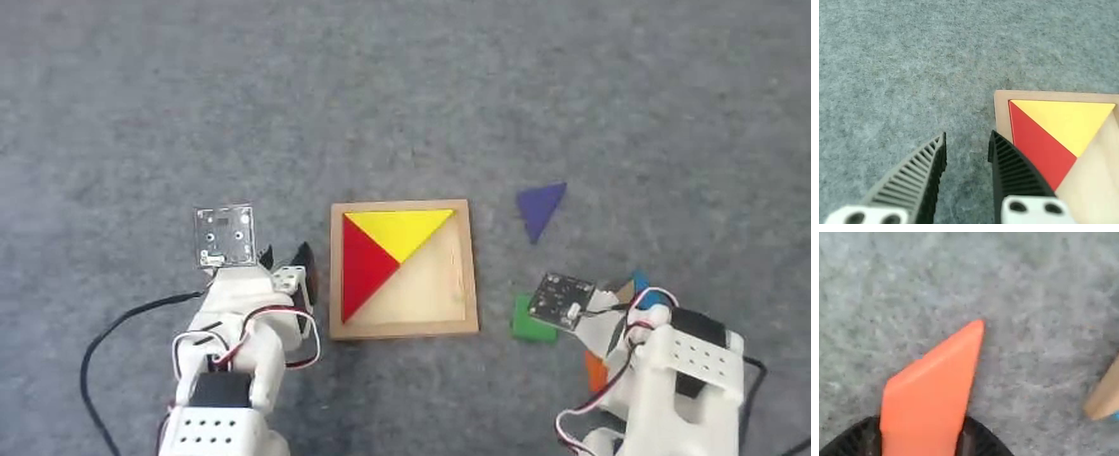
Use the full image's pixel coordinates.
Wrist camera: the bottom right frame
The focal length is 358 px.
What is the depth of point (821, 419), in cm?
11.9
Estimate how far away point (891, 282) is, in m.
0.099
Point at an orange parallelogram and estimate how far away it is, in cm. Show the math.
Location: (926, 407)
Edge pixels: (882, 403), (963, 422)
Apparent size = √((963 - 882)² + (422 - 403)²) = 83 px
Real size ≈ 2.6 cm
Depth = focal length × real size / apparent size = 358 × 2.6 / 83 = 11.2 cm
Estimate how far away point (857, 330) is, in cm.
10.5
